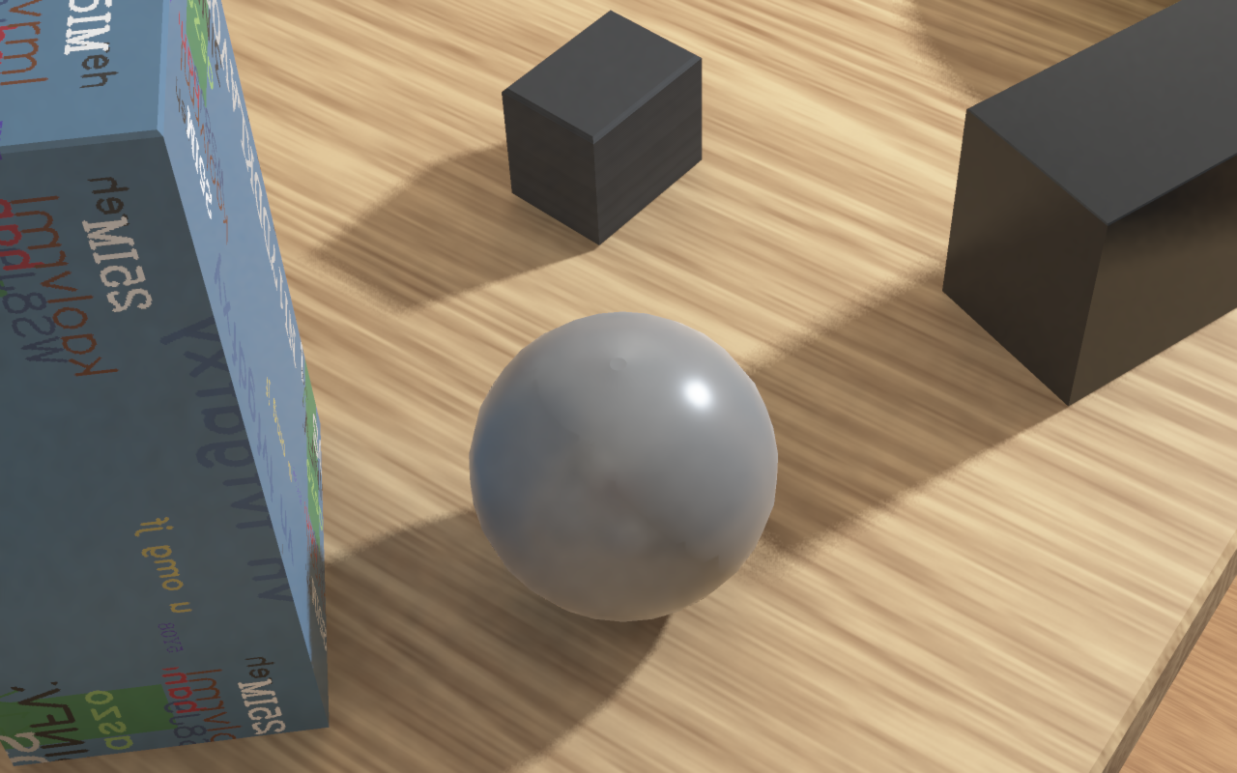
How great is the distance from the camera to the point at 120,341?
32.5cm

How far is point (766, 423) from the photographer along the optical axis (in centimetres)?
41.4

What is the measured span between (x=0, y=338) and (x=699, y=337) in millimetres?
151

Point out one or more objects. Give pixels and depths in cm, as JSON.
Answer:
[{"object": "block", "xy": [604, 126], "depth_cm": 48.9}]

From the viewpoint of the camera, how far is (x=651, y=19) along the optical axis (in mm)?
575

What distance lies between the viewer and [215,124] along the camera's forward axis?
0.351 m

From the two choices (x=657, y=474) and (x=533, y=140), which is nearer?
(x=657, y=474)

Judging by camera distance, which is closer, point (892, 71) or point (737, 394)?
point (737, 394)

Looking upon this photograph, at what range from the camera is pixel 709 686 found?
1.399 ft

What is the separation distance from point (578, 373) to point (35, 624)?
0.385ft

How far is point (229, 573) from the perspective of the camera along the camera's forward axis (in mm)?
376

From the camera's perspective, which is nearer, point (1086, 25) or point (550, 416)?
point (550, 416)

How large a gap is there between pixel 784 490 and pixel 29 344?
0.644 ft

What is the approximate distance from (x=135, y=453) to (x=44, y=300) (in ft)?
0.135

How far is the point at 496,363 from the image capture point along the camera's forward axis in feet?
1.606

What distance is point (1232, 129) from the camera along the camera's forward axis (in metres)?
0.445

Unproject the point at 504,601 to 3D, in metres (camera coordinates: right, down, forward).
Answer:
(-0.026, 0.049, 0.443)

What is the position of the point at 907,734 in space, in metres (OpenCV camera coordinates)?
(0.062, 0.074, 0.417)
